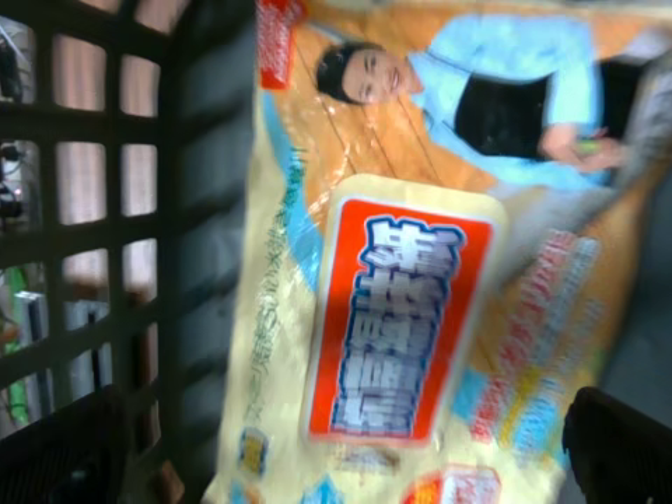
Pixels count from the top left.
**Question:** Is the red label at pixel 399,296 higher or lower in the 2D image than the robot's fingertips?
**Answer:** higher

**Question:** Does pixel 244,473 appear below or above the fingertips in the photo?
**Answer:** below

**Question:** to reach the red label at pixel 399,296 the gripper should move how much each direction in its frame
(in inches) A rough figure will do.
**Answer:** 1in to the right, then 0in up, then 2in forward

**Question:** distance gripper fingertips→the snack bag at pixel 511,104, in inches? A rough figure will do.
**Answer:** 3in

